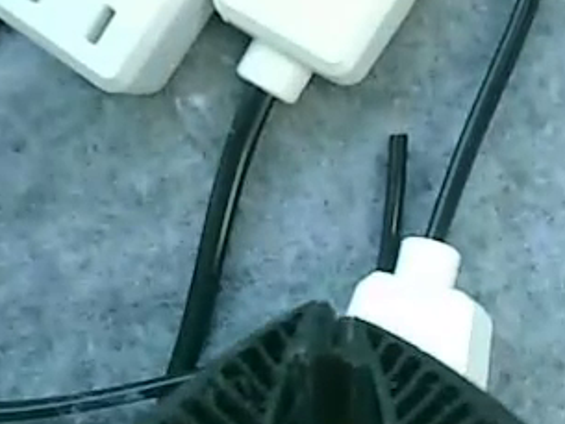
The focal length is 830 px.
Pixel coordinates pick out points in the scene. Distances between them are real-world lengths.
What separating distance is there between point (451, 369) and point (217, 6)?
7.1cm

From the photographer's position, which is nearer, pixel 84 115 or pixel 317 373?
pixel 317 373

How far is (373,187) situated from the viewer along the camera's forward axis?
0.485 feet

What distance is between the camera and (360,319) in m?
0.117

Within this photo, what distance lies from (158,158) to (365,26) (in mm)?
48

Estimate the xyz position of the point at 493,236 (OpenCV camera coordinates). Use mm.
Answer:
(37, 4, 142)

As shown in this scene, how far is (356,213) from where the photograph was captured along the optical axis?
14.8 centimetres

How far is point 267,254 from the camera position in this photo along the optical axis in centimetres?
15.2

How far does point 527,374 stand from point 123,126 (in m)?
0.085

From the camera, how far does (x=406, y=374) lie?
0.107m

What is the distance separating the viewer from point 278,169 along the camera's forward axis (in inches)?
5.99

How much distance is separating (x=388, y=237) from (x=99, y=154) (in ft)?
0.184

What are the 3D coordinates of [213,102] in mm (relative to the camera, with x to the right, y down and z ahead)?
(-12, -20, 155)

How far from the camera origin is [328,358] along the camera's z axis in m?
0.112

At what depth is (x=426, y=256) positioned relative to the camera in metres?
0.124

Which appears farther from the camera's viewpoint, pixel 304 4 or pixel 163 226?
pixel 163 226

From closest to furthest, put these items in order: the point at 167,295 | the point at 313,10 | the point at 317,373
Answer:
the point at 317,373 < the point at 313,10 < the point at 167,295

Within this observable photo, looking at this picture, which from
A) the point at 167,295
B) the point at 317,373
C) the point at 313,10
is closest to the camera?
the point at 317,373

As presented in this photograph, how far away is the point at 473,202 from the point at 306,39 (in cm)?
4.1

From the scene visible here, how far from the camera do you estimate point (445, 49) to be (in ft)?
0.481

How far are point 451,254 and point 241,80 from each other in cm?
5.3

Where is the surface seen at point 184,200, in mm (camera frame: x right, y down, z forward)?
(-18, -2, 156)

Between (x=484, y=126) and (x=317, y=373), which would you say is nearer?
(x=317, y=373)
